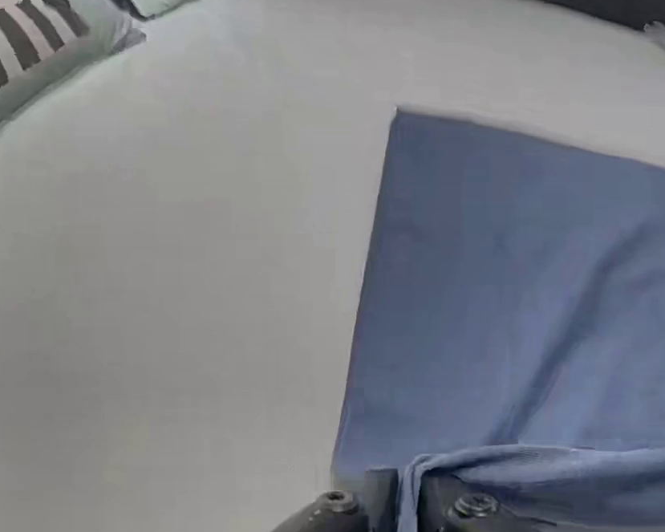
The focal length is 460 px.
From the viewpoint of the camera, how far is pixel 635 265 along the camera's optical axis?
29.4 centimetres

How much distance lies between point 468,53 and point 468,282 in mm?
493

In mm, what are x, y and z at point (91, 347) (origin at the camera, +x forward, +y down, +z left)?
(256, 48, 149)

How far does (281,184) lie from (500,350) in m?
0.211

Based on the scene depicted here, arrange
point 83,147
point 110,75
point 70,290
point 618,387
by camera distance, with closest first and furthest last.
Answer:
point 618,387 < point 70,290 < point 83,147 < point 110,75

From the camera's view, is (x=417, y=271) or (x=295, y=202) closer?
(x=417, y=271)

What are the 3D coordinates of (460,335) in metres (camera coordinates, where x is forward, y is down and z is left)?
(0.256, 0.041, -0.074)

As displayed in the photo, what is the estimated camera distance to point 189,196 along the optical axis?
35.1 cm

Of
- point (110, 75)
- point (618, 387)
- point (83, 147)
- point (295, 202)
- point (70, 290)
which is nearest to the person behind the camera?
point (618, 387)

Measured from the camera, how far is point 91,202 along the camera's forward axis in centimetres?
35.0

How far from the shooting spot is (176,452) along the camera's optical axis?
0.212 m

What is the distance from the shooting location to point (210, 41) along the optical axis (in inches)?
25.01

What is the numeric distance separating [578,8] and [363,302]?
115.78 inches

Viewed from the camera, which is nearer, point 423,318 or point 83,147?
point 423,318

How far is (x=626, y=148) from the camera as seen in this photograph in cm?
44.0

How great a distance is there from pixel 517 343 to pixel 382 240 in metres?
0.116

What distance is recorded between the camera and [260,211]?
1.108ft

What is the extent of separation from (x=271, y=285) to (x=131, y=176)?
0.618 feet

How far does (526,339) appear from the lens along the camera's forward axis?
0.826 ft

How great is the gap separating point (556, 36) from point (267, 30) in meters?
0.580

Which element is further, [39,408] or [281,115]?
[281,115]

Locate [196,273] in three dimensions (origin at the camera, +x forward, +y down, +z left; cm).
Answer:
(29.5, 0.4, 9.0)

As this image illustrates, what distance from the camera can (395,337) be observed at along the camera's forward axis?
25.7 centimetres
